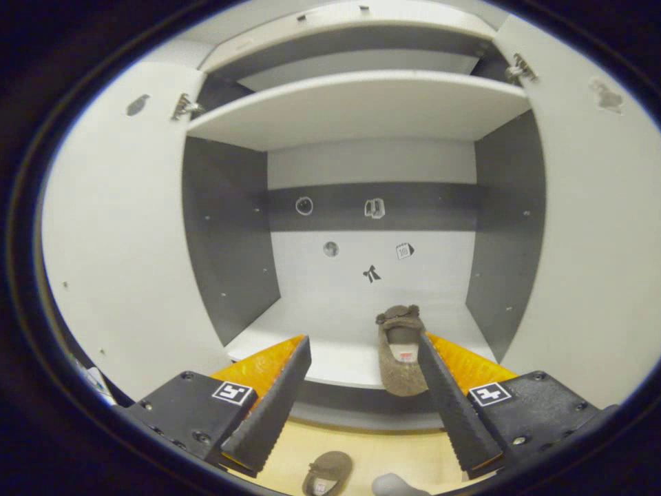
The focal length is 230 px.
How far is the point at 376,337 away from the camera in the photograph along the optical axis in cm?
38.0

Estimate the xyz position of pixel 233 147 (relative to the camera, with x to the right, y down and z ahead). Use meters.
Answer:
(-0.203, -0.225, 0.364)

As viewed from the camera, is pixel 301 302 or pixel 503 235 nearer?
pixel 503 235

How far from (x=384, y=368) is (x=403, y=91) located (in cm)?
40.6

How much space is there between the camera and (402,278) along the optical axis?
49.2 centimetres

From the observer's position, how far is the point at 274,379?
0.089 metres

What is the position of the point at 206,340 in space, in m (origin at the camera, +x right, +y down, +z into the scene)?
(-0.210, 0.166, 0.286)

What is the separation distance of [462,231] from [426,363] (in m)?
0.419

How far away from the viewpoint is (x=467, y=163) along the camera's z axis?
0.389 metres

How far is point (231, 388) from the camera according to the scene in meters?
0.069

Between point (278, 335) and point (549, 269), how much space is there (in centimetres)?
46.9

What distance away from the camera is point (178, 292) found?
25.1cm

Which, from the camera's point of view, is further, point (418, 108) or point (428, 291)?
point (428, 291)

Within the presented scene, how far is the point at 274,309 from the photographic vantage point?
513mm

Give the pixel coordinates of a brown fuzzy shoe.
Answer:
(399, 352)

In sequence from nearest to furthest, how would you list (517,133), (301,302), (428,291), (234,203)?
1. (517,133)
2. (234,203)
3. (428,291)
4. (301,302)

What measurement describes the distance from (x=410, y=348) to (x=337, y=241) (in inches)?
12.45

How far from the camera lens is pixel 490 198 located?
1.058 ft
